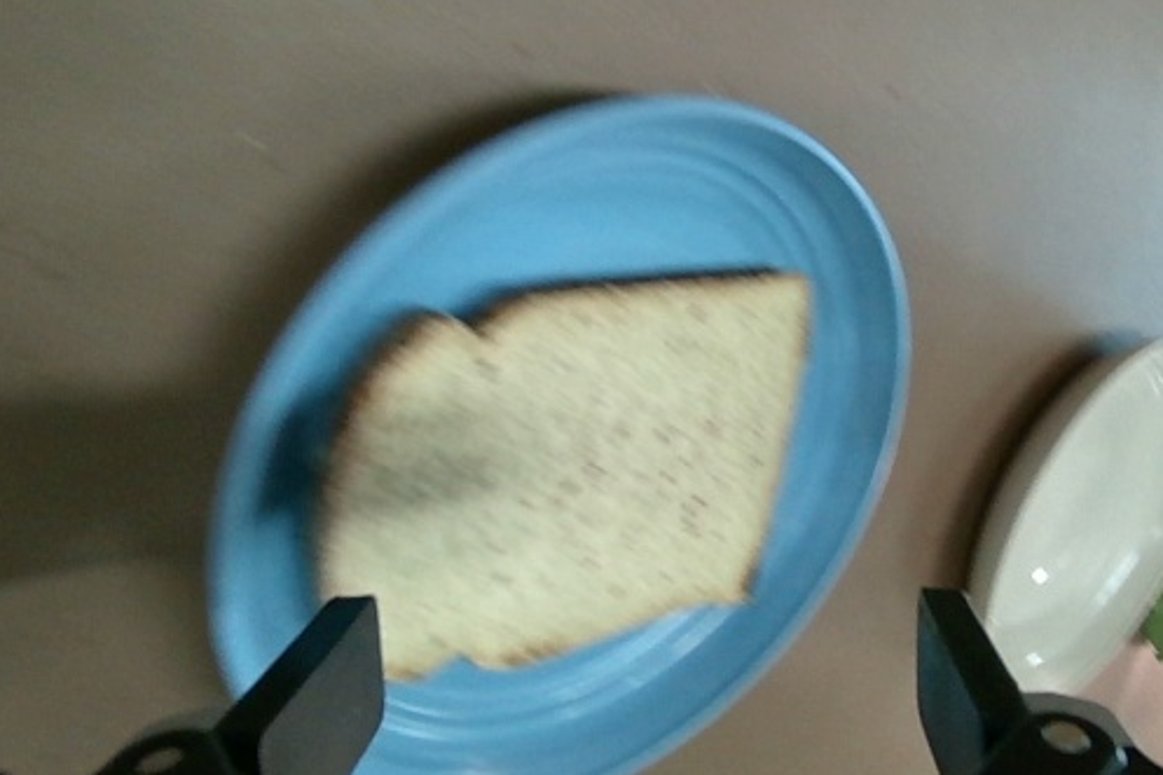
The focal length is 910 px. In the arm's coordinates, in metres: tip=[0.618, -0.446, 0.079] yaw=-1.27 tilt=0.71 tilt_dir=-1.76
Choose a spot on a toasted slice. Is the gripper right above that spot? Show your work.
Toasted slice: pixel (551, 476)
Spot straight below the gripper: (482, 436)
Offset right in the image ≈ 0.016 m
Offset up in the image ≈ -0.020 m
Image right, in the arm's axes = (cos(yaw), sin(yaw)) = (cos(-1.27), sin(-1.27)) = (0.296, -0.955)
Image up, in the arm's axes = (-sin(yaw), cos(yaw)) = (0.955, 0.296)
Move = offset right × image right + offset up × image up = 0.016 × (0.296, -0.955) + (-0.020) × (0.955, 0.296) = (-0.014, -0.021) m
Goal = tip + move = (0.618, -0.446) + (-0.014, -0.021) = (0.604, -0.467) m
Length of the move = √((-0.014)² + (-0.021)²) = 0.025 m
Lined up (within 0.02 m)? 0.025 ≥ 0.02, so no
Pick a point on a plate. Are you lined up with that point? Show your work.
Plate: pixel (644, 183)
Spot straight below the gripper: (482, 436)
Offset right in the image ≈ 0.054 m
Offset up in the image ≈ 0.050 m
Image right, in the arm's axes = (cos(yaw), sin(yaw)) = (cos(-1.27), sin(-1.27)) = (0.296, -0.955)
Image up, in the arm's axes = (-sin(yaw), cos(yaw)) = (0.955, 0.296)
Move = offset right × image right + offset up × image up = 0.054 × (0.296, -0.955) + 0.050 × (0.955, 0.296) = (0.064, -0.037) m
Goal = tip + move = (0.618, -0.446) + (0.064, -0.037) = (0.682, -0.483) m
Length of the move = √(0.064² + (-0.037)²) = 0.074 m
Lined up (within 0.02 m)? 0.074 ≥ 0.02, so no
